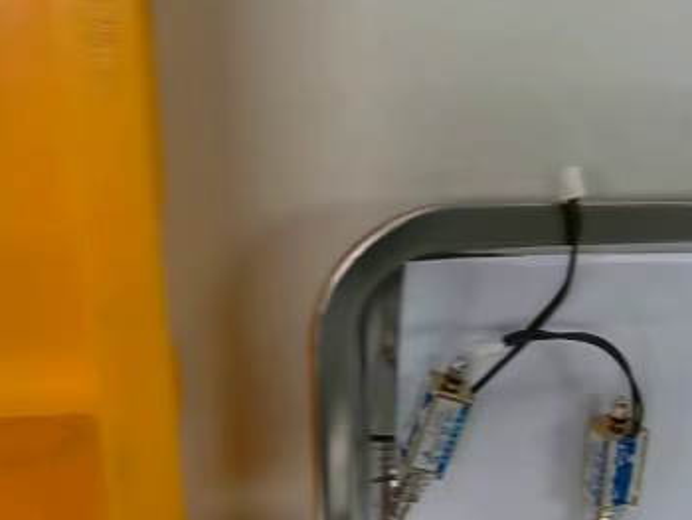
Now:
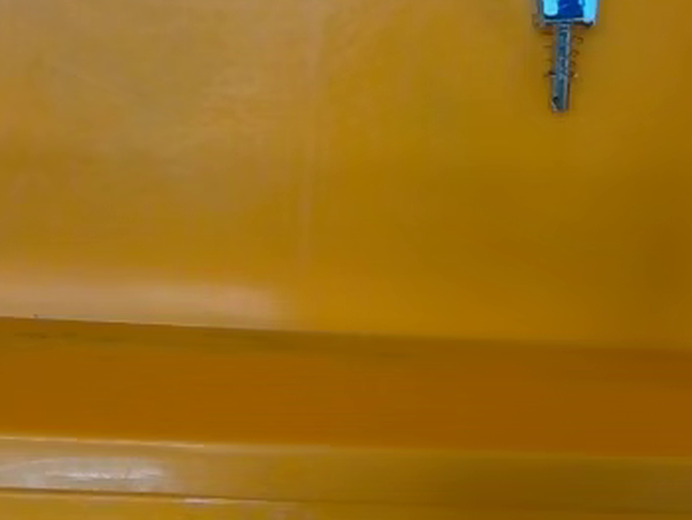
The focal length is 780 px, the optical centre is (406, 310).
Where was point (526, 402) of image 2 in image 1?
out of view
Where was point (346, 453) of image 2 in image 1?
out of view
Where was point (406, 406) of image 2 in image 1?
out of view
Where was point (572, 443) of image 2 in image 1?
out of view
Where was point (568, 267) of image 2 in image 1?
out of view
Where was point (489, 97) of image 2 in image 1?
out of view
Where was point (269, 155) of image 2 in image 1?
out of view
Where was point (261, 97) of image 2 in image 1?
out of view
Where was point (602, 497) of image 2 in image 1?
out of view
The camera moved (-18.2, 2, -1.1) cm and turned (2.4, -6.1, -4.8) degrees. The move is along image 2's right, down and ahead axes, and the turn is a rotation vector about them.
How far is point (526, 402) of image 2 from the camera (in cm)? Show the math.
In image 1: out of view, so can't triangulate
Depth ≈ 21.2 cm
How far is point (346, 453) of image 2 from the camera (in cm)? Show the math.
In image 1: out of view, so can't triangulate
Depth ≈ 18.3 cm
